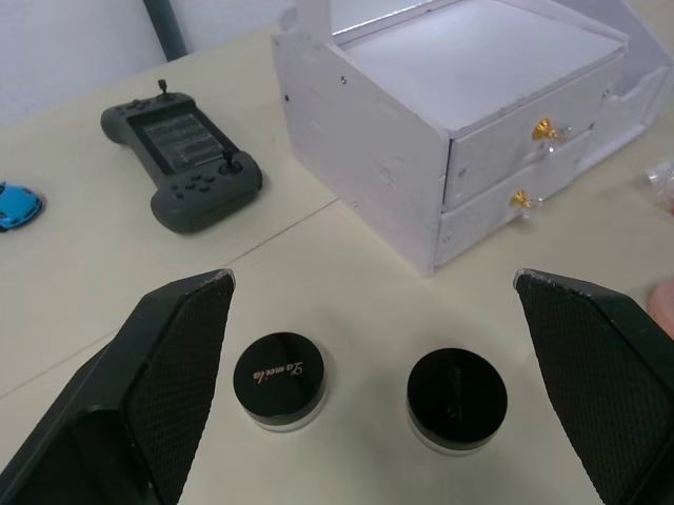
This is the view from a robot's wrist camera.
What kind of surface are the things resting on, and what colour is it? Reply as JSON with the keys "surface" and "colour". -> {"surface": "tabletop", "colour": "cream"}
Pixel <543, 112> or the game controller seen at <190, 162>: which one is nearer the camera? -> pixel <543, 112>
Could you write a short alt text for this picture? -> A robot gripper reaches over a pale tabletop with two round black-lidded containers, a handheld game console and a white drawer box.
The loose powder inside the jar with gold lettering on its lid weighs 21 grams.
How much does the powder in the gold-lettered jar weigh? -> The powder weighs 21 grams.
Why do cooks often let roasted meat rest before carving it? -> Resting lets the juices settle back through the meat, so less of them run out when it is cut.
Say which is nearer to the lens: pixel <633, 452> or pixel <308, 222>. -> pixel <633, 452>
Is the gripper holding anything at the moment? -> No, the gripper's jaws are open and not holding anything.
